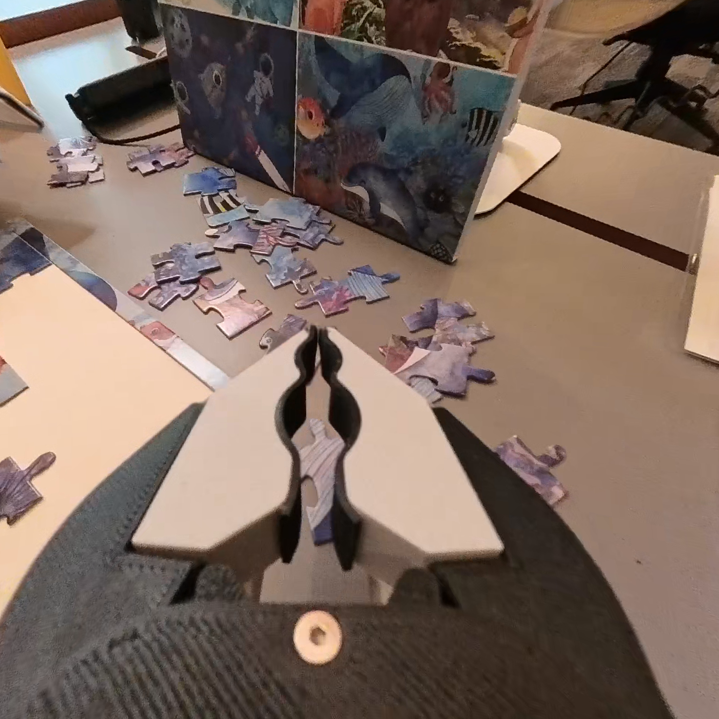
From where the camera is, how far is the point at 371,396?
99mm

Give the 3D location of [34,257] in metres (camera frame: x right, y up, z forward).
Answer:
(-0.254, 0.079, 0.282)

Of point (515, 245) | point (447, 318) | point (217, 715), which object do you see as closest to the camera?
point (217, 715)

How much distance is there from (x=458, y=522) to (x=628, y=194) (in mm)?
378

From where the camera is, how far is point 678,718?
149 mm

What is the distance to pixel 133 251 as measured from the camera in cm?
29.1

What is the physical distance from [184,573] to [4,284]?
0.323 metres

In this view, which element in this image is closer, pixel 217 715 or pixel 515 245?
pixel 217 715

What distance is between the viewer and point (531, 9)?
0.641 ft

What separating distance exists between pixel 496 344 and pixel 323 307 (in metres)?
0.110

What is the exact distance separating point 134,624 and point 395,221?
0.945 feet

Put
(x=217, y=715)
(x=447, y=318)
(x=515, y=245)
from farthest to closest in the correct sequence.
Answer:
(x=515, y=245), (x=447, y=318), (x=217, y=715)

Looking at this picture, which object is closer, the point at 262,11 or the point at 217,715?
the point at 217,715

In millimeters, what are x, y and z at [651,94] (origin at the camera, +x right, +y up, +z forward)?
(1162, 1069, 1736)

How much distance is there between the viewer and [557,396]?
0.747 feet

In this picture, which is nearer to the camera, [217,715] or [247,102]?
[217,715]

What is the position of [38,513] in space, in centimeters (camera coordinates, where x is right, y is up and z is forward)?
(-15.5, -7.4, 17.3)

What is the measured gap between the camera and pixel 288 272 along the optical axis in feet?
0.918

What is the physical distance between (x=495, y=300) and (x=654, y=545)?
153 millimetres

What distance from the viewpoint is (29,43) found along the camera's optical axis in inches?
22.81

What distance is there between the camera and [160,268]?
0.916ft

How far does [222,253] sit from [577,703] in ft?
1.000

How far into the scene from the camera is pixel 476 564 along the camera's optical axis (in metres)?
0.065
